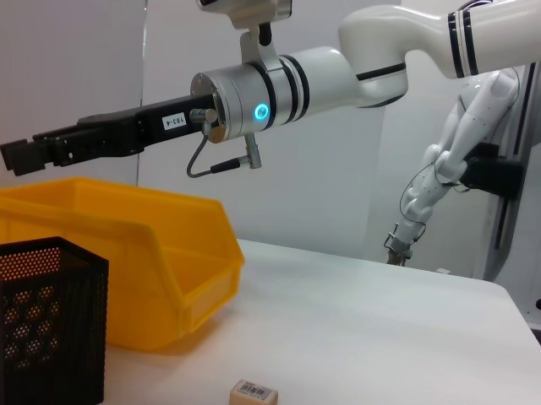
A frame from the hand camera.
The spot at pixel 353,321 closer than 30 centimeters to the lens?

No

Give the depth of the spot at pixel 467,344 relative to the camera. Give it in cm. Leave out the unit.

54.6

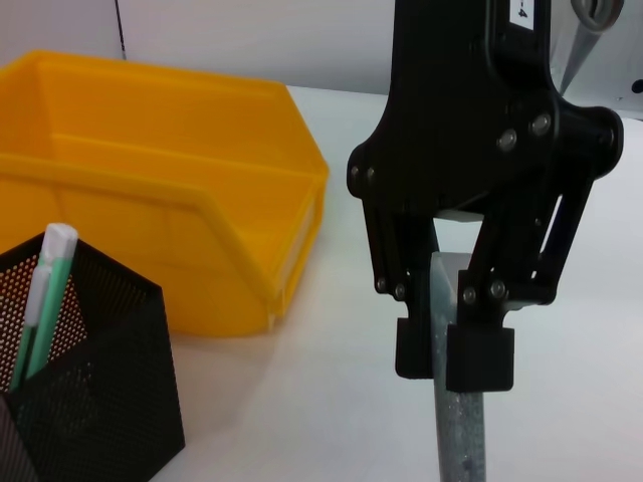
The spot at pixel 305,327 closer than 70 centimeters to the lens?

Yes

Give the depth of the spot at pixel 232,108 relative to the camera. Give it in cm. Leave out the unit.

41.3

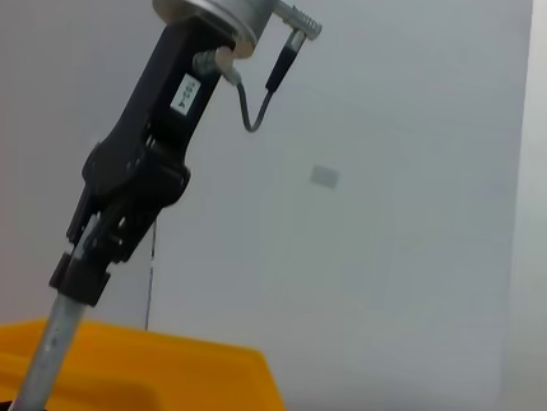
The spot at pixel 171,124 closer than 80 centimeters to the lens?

Yes

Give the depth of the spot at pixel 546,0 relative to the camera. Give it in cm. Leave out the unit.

233.5

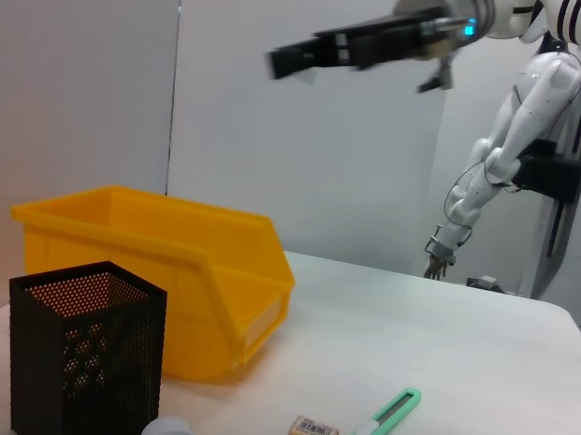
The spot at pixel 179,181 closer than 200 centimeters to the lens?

Yes

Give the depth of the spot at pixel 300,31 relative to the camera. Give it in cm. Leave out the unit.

80.9

